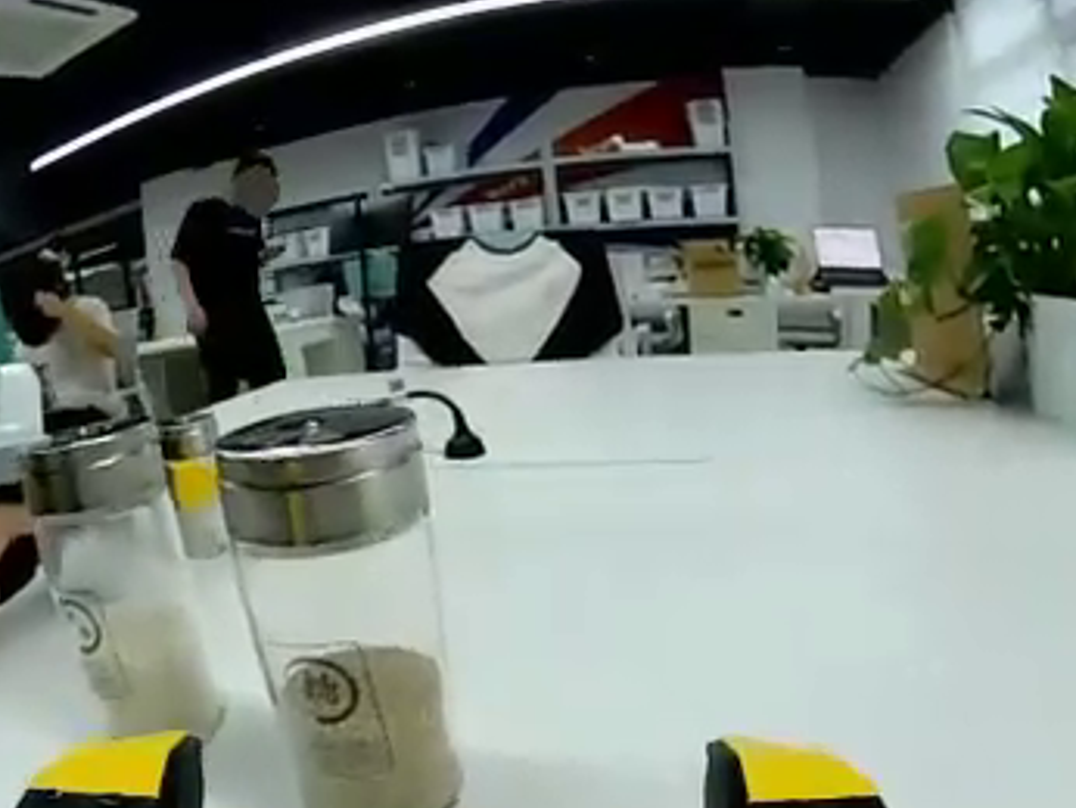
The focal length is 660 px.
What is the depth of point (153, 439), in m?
0.214
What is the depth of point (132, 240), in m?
5.260
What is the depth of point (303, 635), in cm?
15.3
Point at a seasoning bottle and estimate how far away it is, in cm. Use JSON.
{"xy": [324, 483], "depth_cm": 14.4}
